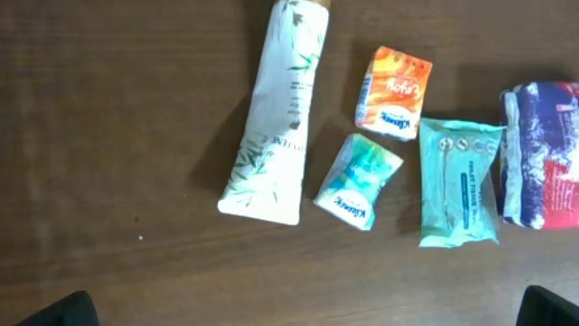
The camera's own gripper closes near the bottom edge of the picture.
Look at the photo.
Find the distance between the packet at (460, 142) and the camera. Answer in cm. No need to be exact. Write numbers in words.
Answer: thirty-nine centimetres
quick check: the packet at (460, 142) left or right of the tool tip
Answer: right
